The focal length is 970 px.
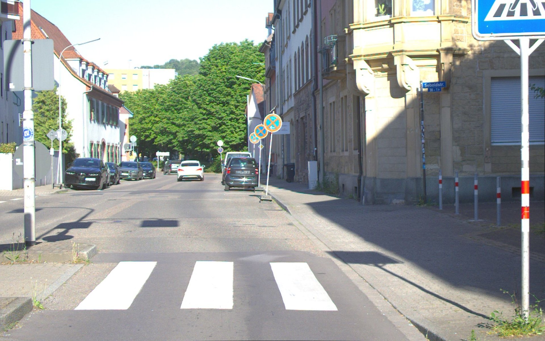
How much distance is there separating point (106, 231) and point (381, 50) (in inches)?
401

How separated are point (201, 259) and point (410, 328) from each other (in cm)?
552

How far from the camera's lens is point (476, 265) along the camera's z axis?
12.8 metres

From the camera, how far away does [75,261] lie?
13235 mm

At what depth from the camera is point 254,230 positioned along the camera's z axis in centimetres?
1958

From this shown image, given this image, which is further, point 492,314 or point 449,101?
point 449,101

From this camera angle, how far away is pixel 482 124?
84.4 feet

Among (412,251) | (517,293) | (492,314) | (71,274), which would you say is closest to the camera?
(492,314)

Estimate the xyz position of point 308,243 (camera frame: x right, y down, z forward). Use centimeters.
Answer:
(65, 130, 1660)

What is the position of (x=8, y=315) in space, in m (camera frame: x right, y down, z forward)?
(-2.28, 1.28, 8.44)

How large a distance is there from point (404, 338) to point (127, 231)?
11.9 m

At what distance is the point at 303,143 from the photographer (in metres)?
53.8

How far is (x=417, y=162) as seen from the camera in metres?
25.9

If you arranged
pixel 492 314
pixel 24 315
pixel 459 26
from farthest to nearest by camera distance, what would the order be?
pixel 459 26
pixel 492 314
pixel 24 315

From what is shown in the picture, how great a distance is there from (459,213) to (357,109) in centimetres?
995

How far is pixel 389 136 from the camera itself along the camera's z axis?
26.6 metres

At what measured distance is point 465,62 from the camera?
2569 centimetres

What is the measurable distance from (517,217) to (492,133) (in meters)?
5.54

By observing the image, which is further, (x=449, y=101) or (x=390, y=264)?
(x=449, y=101)

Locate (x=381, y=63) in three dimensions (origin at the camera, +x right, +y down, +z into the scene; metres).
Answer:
(3.03, -2.80, 26.53)

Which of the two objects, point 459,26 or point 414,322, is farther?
point 459,26

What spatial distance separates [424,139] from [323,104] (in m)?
16.2

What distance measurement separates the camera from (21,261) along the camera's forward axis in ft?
43.3
